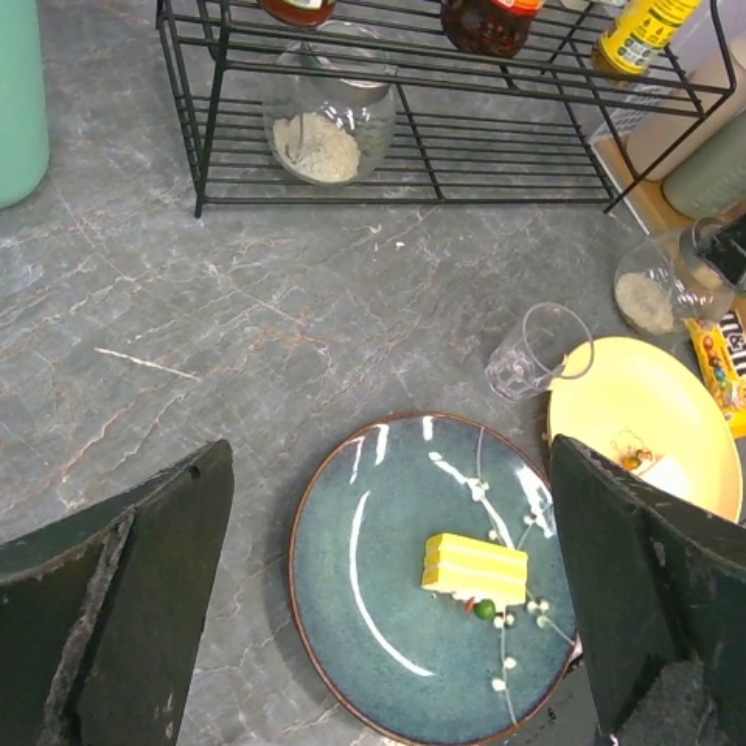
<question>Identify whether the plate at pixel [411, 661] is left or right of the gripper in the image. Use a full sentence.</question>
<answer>With respect to the fingers, the plate at pixel [411, 661] is located on the right.</answer>
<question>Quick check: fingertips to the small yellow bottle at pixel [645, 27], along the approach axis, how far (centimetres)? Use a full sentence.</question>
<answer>For the fingertips to be even with the small yellow bottle at pixel [645, 27], the arm must advance 40.0 cm.</answer>
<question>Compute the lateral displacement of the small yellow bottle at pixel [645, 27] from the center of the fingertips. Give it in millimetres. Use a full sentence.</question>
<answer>The lateral offset of the small yellow bottle at pixel [645, 27] from the gripper fingertips is 187 mm right.</answer>
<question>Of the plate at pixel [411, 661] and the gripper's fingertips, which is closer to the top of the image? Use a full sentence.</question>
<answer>The gripper's fingertips are closer to the top edge than the plate at pixel [411, 661].</answer>
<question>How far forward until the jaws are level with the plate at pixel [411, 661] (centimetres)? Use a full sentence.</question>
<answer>Along the gripper's pointing direction, the plate at pixel [411, 661] lies ahead of the fingertips by 2.8 cm.</answer>
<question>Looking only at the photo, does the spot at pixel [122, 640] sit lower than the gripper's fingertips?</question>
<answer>Yes.</answer>
